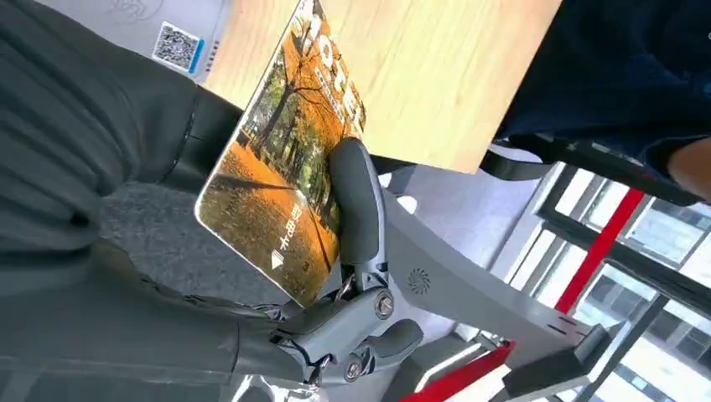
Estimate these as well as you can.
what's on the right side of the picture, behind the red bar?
that's a window with dark frames, with a building visible outside.
Which one is farther, camera-wise: the spot at column 549, row 244 or the table at column 435, row 76? Answer in JSON.
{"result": "spot at column 549, row 244"}
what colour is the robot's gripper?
the gripper is dark grey and black.
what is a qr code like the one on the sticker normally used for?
it's normally scanned with a phone or camera to open a link or read some information.
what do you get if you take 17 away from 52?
52 minus 17 is 35.
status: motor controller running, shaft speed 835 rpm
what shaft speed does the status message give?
835 rpm
